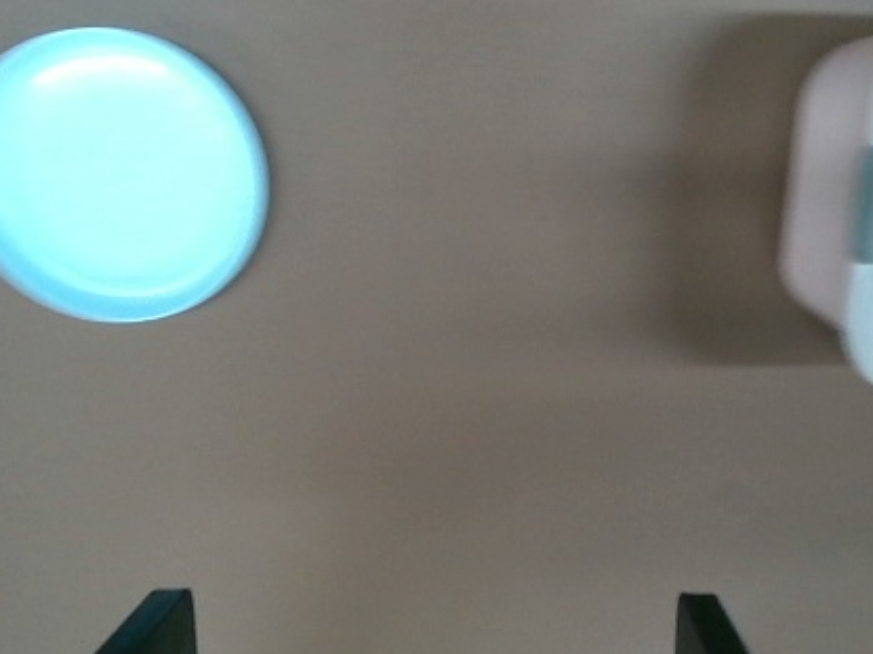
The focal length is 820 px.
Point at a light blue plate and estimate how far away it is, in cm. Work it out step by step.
Location: (108, 165)
Opposite edges: (109, 28), (109, 320)
Span in pixels = 320 − 28 = 292 px
True span ≈ 18.5 cm
Depth = focal length × true span ÷ span in pixels = 820 × 18.5 ÷ 292 = 52.0 cm
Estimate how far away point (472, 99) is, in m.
0.547
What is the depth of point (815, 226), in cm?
54.2
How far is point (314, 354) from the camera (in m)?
0.584
